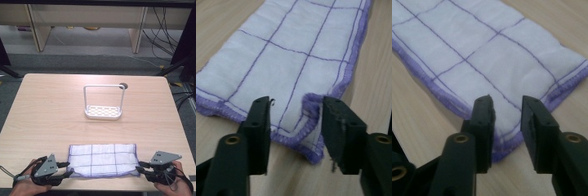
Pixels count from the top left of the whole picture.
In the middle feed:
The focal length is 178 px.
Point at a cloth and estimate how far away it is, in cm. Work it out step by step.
Location: (293, 52)
Opposite edges: (227, 40), (348, 84)
Span in the image = √((348 - 227)² + (84 - 40)²) = 129 px
Actual span ≈ 12.8 cm
Distance = focal length × actual span / span in the image = 178 × 12.8 / 129 = 17.7 cm
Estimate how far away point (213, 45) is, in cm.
20.7
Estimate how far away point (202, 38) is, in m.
0.215
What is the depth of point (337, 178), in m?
0.118
